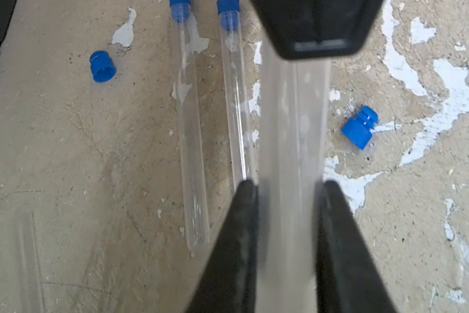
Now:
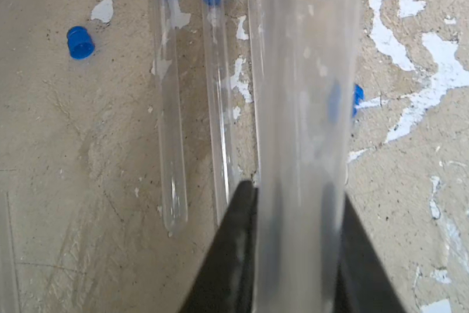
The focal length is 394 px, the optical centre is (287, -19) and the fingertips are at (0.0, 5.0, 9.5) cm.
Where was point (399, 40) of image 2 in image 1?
[412, 65]
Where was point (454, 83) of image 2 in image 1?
[465, 108]
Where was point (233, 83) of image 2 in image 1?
[252, 107]
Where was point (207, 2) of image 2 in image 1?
[225, 27]
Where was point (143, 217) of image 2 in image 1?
[166, 238]
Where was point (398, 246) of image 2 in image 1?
[414, 266]
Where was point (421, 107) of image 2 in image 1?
[434, 131]
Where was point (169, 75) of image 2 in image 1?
[189, 98]
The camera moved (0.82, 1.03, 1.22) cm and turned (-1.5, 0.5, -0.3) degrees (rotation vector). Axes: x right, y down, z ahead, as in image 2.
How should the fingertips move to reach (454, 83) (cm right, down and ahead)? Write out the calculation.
In image 1: (465, 108)
Lens distortion: small, but non-square pixels can throw off triangulation
Depth by eye ≈ 21.3 cm
Right of the camera ≈ 9.0 cm
Down from the camera ≈ 5.2 cm
Offset = (right, down, depth) − fingertips = (9.0, 5.2, 21.3) − (0.0, 5.0, 9.5) = (9.0, 0.2, 11.8) cm
Between the fingers? no
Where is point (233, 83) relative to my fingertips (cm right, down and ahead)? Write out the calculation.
In image 1: (252, 107)
Lens distortion: small
With the camera's turn undone = (252, 107) rotated by (1.5, -0.5, 0.3) degrees = (248, 96)
Disparity in x = 248 − 233 = 15 px
Pixels from centre = 248 − 287 = -39 px
Depth = (focal length × move right − pixels from centre × move ahead) / disparity = (394 × 0.82 − (-39) × 1.22) / 15 = (323.08 − (-47.58)) / 15 = 370.66 / 15 = 24.7 cm
Right of the camera ≈ -3.3 cm
Down from the camera ≈ 6.0 cm
Offset = (right, down, depth) − fingertips = (-3.3, 6.0, 24.7) − (0.0, 5.0, 9.5) = (-3.3, 1.0, 15.2) cm
Between the fingers? no
